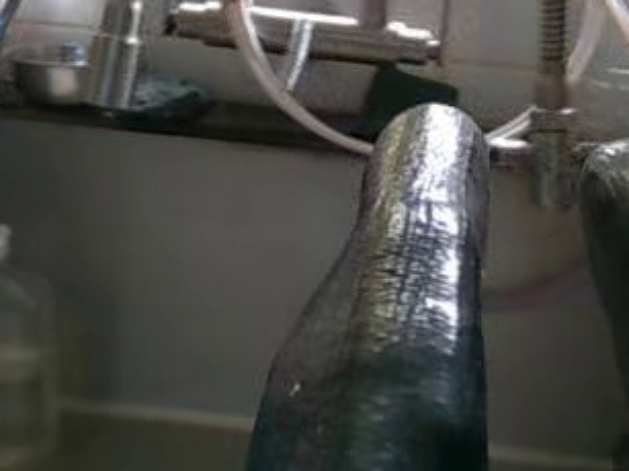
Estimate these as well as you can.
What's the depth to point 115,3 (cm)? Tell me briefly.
Measured from the camera, point 115,3 is 38.2 cm away.
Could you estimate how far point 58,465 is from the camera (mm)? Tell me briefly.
The estimated depth of point 58,465 from the camera is 610 mm.
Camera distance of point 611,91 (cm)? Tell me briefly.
Point 611,91 has a depth from the camera of 53.3 cm.
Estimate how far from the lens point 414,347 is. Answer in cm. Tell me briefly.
Along the camera's viewing axis, point 414,347 is 6.2 cm out.
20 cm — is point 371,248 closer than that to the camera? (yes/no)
yes
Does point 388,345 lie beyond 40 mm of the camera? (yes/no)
yes
